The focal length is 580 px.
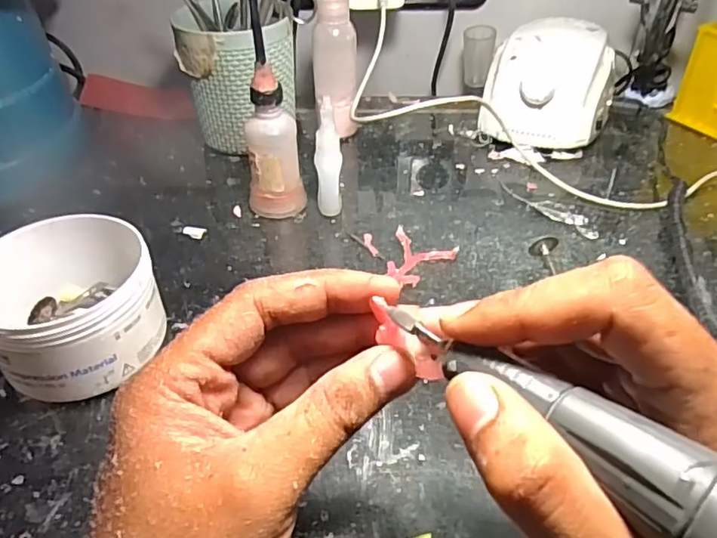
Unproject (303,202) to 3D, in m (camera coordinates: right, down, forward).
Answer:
(-0.043, -0.051, 0.443)

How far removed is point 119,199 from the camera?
0.453m

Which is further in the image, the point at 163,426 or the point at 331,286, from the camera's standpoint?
the point at 331,286

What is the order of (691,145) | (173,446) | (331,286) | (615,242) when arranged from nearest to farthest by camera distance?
1. (173,446)
2. (331,286)
3. (615,242)
4. (691,145)

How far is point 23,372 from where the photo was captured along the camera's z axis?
0.288 metres

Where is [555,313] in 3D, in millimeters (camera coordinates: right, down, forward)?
(50, 11, 146)

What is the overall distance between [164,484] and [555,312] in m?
0.117

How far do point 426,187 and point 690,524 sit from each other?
37.3 centimetres

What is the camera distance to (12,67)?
42.3 cm

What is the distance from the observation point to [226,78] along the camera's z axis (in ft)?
1.492

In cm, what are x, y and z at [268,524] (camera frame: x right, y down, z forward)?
(-2.5, 7.1, 16.1)

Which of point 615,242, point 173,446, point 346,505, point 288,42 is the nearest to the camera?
point 173,446

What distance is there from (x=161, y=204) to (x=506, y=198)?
0.271m

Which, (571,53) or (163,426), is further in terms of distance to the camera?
(571,53)

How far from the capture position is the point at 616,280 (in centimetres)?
14.0

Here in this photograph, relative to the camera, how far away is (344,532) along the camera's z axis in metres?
0.257

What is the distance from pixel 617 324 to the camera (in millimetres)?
139

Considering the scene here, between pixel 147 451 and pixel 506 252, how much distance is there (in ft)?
0.982

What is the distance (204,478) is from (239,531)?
0.69 inches

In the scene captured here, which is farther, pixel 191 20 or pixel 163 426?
pixel 191 20

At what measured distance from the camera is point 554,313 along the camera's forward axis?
147mm

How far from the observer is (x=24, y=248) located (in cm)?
32.6

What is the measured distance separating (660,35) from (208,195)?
42.2cm
